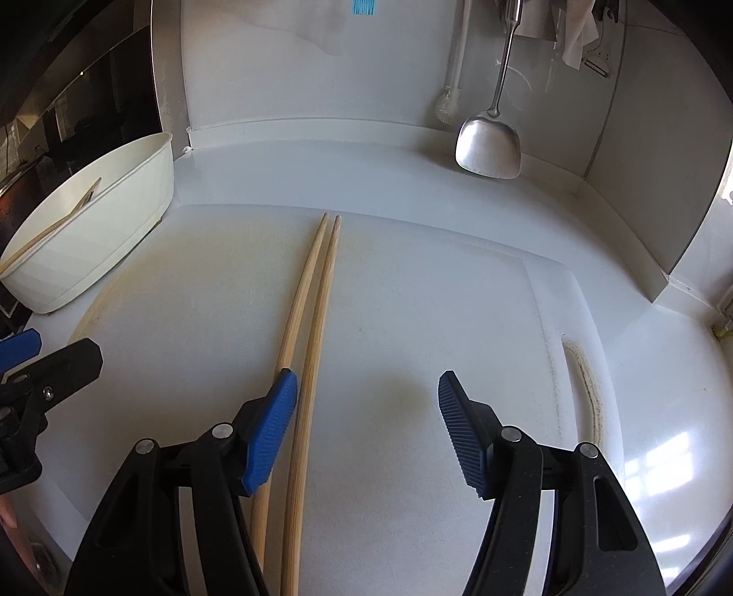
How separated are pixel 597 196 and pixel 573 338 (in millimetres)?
356

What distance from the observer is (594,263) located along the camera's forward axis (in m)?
0.245

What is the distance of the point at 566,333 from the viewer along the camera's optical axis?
161mm

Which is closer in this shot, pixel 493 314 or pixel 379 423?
pixel 379 423

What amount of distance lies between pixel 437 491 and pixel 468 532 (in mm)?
25

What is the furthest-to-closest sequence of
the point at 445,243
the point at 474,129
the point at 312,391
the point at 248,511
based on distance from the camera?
the point at 474,129
the point at 445,243
the point at 312,391
the point at 248,511

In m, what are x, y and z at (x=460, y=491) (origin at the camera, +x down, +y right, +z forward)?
(0.077, 0.040, 0.100)

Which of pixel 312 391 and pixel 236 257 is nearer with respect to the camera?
pixel 312 391

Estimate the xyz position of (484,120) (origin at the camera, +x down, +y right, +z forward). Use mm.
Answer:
(-252, 153, 285)

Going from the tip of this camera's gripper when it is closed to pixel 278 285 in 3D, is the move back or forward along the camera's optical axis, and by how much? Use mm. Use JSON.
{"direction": "forward", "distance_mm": 37}

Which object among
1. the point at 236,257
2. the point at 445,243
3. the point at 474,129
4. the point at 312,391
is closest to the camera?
the point at 312,391

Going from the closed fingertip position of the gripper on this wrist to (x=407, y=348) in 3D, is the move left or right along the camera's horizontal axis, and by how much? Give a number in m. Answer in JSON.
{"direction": "right", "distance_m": 0.019}

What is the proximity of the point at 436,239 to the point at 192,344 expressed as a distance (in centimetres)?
18.3

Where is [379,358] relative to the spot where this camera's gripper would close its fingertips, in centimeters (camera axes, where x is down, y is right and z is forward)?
(-1.4, 0.4, 1.0)

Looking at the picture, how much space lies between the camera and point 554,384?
5.33 inches

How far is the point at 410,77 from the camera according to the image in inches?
12.15

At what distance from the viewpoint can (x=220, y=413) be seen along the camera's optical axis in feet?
0.372

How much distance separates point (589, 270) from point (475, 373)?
220 millimetres

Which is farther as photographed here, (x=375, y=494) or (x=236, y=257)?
(x=236, y=257)

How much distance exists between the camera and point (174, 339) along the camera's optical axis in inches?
5.35

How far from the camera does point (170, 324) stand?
14.2 centimetres

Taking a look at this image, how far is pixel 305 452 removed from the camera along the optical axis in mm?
106

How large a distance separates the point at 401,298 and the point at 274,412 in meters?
0.102

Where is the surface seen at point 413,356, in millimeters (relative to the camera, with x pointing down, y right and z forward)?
(22, 23, 142)

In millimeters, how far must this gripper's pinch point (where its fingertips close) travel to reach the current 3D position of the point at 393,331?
36

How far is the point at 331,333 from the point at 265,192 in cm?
19.8

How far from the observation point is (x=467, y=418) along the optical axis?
8.2 centimetres
